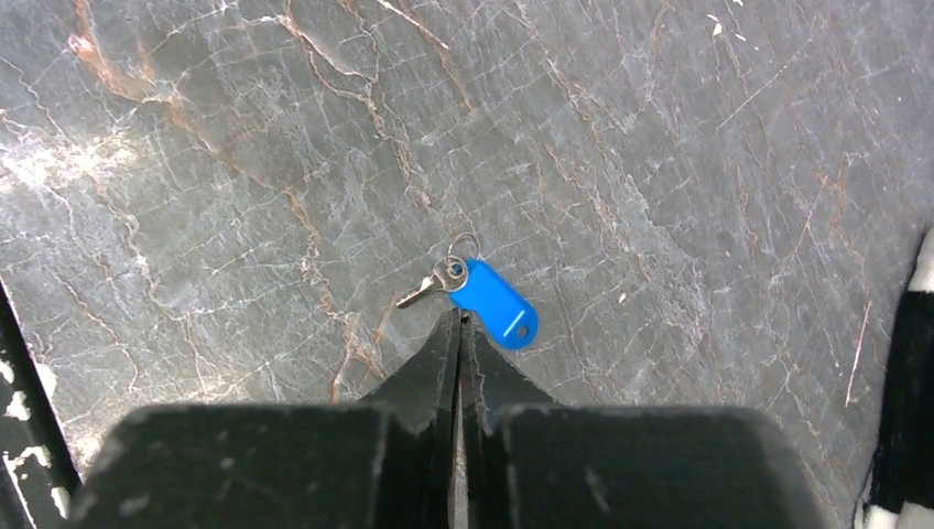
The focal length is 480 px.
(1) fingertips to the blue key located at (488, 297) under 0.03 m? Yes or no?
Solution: no
